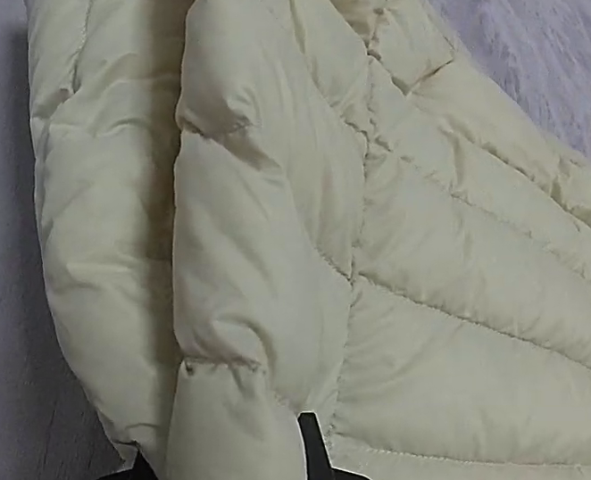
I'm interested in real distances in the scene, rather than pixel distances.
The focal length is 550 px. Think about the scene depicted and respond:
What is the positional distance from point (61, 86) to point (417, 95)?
162mm

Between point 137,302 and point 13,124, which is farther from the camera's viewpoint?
point 13,124

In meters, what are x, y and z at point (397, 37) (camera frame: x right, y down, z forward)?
(0.046, -0.089, 0.231)

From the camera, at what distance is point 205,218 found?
104 millimetres

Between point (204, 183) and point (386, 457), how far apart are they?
0.108m

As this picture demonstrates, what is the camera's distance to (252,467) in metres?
0.082

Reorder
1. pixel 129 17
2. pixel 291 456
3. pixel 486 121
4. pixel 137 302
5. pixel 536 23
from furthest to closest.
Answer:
pixel 536 23 > pixel 486 121 > pixel 129 17 > pixel 137 302 > pixel 291 456

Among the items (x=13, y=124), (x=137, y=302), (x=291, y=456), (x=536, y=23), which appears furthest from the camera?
(x=536, y=23)

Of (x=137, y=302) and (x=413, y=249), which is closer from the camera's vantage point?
(x=137, y=302)

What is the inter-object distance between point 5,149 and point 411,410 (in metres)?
0.152

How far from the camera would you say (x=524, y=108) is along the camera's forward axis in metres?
0.361

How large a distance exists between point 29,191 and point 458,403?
0.156 metres

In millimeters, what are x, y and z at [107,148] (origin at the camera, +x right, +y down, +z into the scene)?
(-43, -22, 123)

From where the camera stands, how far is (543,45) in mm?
438

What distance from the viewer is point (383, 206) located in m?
0.188

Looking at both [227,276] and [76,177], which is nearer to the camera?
[227,276]

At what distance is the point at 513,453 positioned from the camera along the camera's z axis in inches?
7.55

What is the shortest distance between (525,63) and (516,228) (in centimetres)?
21.5

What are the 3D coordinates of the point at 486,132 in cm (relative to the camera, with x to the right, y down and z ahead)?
(9.9, -5.6, 27.3)

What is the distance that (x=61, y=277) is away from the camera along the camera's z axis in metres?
0.108

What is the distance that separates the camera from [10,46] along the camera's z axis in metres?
0.165

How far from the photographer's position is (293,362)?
10.1cm

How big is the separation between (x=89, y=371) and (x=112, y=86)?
0.071 metres
